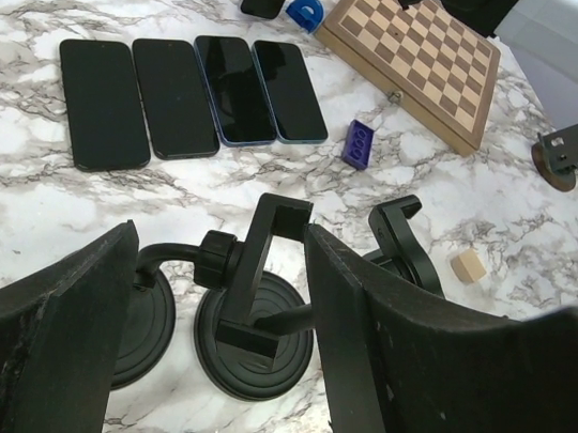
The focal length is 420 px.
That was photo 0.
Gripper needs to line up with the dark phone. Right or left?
left

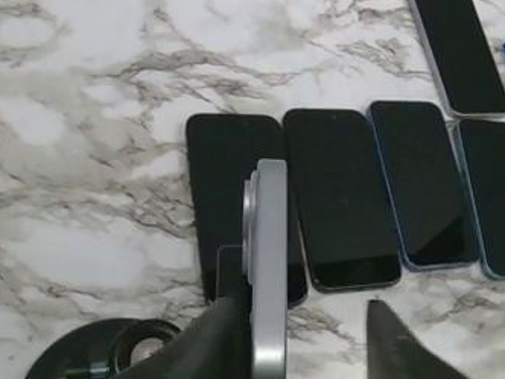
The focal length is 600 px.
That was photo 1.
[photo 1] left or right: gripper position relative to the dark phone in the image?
left

